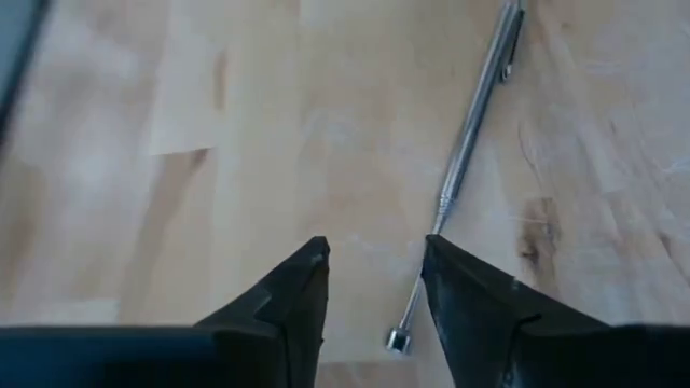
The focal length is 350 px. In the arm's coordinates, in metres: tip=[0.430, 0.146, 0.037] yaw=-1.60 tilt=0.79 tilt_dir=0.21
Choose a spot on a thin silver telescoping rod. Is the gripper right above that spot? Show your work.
Thin silver telescoping rod: at (458, 162)
Where the gripper would land: (389, 271)
Offset right in the image ≈ 0.032 m
Offset up in the image ≈ 0.046 m
Image right, in the arm's axes = (cos(yaw), sin(yaw)) = (cos(-1.60), sin(-1.60)) = (-0.029, -1.000)
Image up, in the arm's axes = (-sin(yaw), cos(yaw)) = (1.000, -0.029)
Move = offset right * image right + offset up * image up = 0.032 * (-0.029, -1.000) + 0.046 * (1.000, -0.029) = (0.045, -0.033) m
New position = tip + move = (0.430, 0.146) + (0.045, -0.033) = (0.475, 0.113) m
Length of the move = sqrt(0.045^2 + (-0.033)^2) = 0.056 m
Lined up (within 0.02 m)? 0.056 >= 0.02, so no
